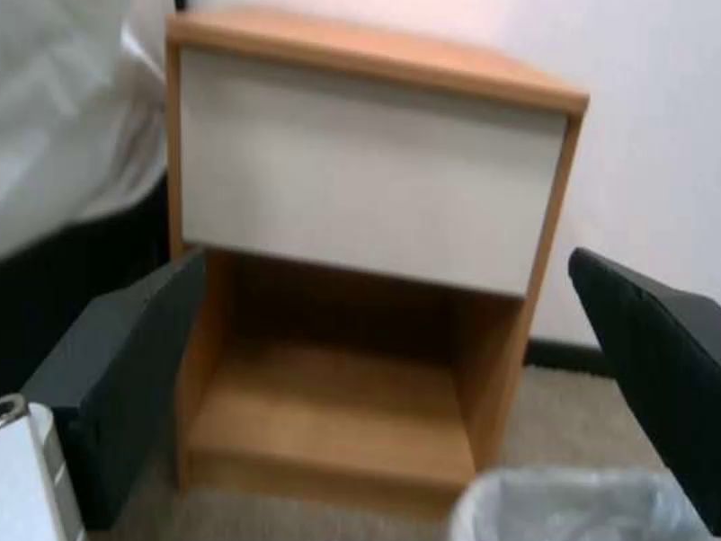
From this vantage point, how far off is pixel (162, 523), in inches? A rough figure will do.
21 in
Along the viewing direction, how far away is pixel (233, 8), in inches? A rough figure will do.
24 in
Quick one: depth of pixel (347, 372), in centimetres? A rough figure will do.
68 cm
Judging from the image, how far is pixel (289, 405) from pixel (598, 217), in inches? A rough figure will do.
23 in
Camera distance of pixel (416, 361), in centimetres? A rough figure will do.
72 cm
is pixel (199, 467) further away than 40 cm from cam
Yes
